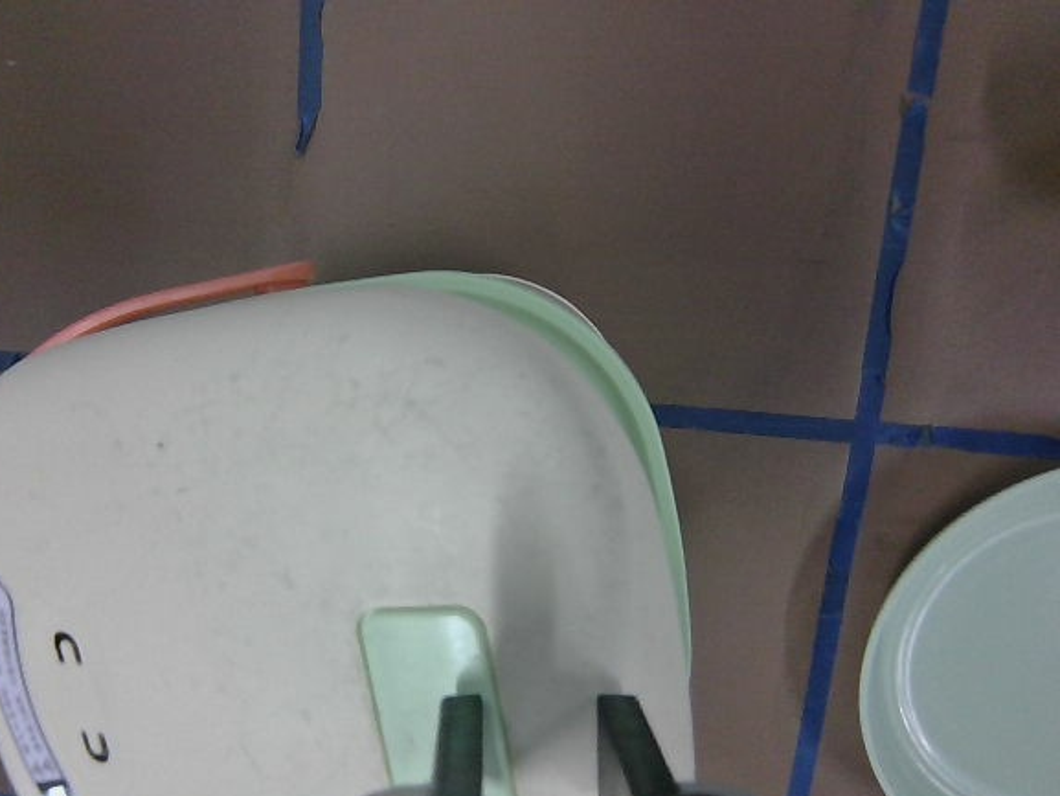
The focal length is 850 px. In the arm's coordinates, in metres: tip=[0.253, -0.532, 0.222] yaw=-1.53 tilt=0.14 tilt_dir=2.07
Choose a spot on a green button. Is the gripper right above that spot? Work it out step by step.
Green button: at (416, 681)
Spot straight below the gripper: (544, 719)
Offset right in the image ≈ -0.027 m
Offset up in the image ≈ 0.005 m
Image right, in the arm's axes = (cos(yaw), sin(yaw)) = (cos(-1.53), sin(-1.53)) = (0.041, -0.999)
Image up, in the arm's axes = (-sin(yaw), cos(yaw)) = (0.999, 0.041)
Move = offset right × image right + offset up × image up = -0.027 × (0.041, -0.999) + 0.005 × (0.999, 0.041) = (0.004, 0.027) m
New position = tip + move = (0.253, -0.532) + (0.004, 0.027) = (0.257, -0.505) m
Length of the move = √(0.004² + 0.027²) = 0.027 m
Lined up (within 0.02 m)? 0.027 ≥ 0.02, so no
